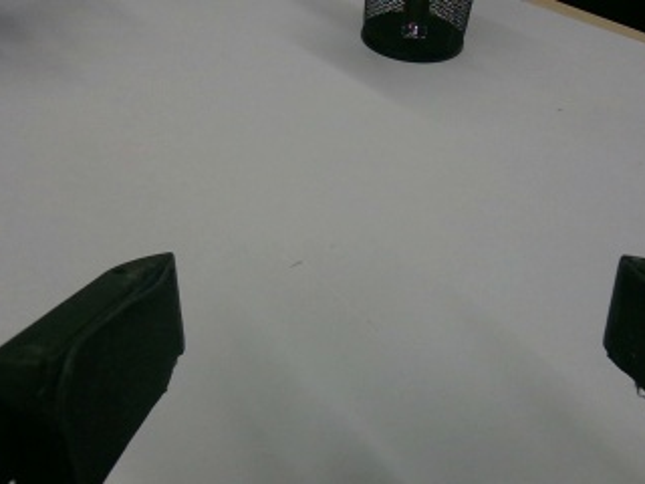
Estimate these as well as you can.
> State how much farther from the camera the surface at column 208, row 351 is than the surface at column 619, row 295. Give it in cm. No need to be exact.
It's 9 cm farther away.
> how far away is the surface at column 125, row 289 from the camera in this shot
Give it in cm. No need to be exact.
The camera is 7 cm from the surface at column 125, row 289.
> Would you say the surface at column 234, row 257 lies more than 40 cm from where the camera is?
No.
> Find the distance between the surface at column 641, row 444 and the camera. Give it in cm. No need to be exact.
About 14 cm.
> If I drew a straight line from the surface at column 234, row 257 to the surface at column 641, row 444, how long would it be (cm)? No need to be exact.
Around 17 cm, point to point.
> Range to the surface at column 456, row 458 (cm)? No need to be exact.
It's about 14 cm away.
> Work out how far the surface at column 555, row 265 is from the camera's viewpoint. Give it in cm. No need to be exact.
I'd say 20 cm.
